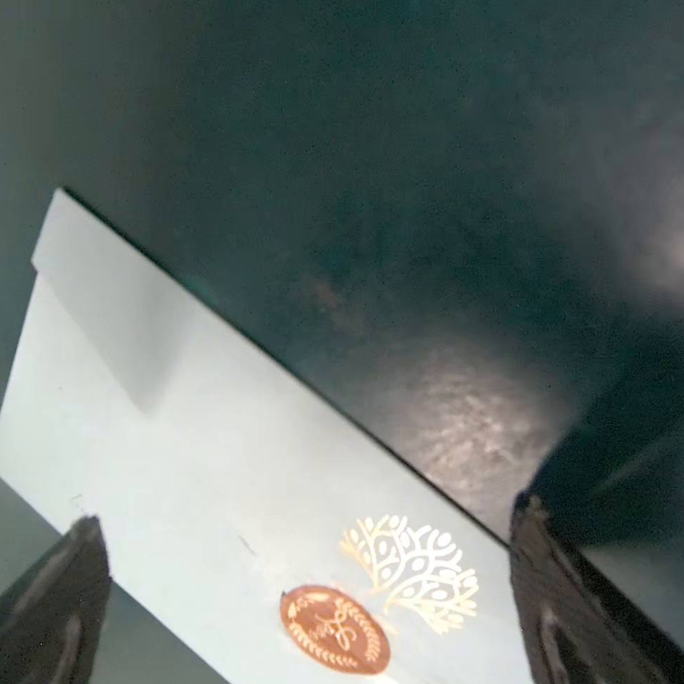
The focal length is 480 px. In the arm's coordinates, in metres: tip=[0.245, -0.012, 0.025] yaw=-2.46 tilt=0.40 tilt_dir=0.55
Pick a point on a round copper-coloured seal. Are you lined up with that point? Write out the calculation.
Round copper-coloured seal: pixel (331, 628)
Where the gripper would land: (326, 492)
Offset right in the picture ~ 0.002 m
Offset up in the picture ~ -0.042 m
Picture right, in the arm's axes = (cos(yaw), sin(yaw)) = (cos(-2.46), sin(-2.46)) = (-0.777, -0.630)
Picture up, in the arm's axes = (-sin(yaw), cos(yaw)) = (0.630, -0.777)
Move = offset right * picture right + offset up * picture up = 0.002 * (-0.777, -0.630) + (-0.042) * (0.630, -0.777) = (-0.028, 0.031) m
Target = tip + move = (0.245, -0.012) + (-0.028, 0.031) = (0.217, 0.019) m
Length of the move = sqrt((-0.028)**2 + 0.031**2) = 0.042 m
Lined up (within 0.02 m)? 0.042 >= 0.02, so no
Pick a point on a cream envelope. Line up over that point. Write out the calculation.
Cream envelope: pixel (161, 430)
Where the gripper would land: (326, 492)
Offset right in the picture ~ -0.046 m
Offset up in the picture ~ 0.001 m
Picture right, in the arm's axes = (cos(yaw), sin(yaw)) = (cos(-2.46), sin(-2.46)) = (-0.777, -0.630)
Picture up, in the arm's axes = (-sin(yaw), cos(yaw)) = (0.630, -0.777)
Move = offset right * picture right + offset up * picture up = -0.046 * (-0.777, -0.630) + 0.001 * (0.630, -0.777) = (0.036, 0.028) m
Target = tip + move = (0.245, -0.012) + (0.036, 0.028) = (0.281, 0.016) m
Length of the move = sqrt(0.036**2 + 0.028**2) = 0.046 m
Lined up before moving (within 0.02 m)? 0.046 >= 0.02, so no
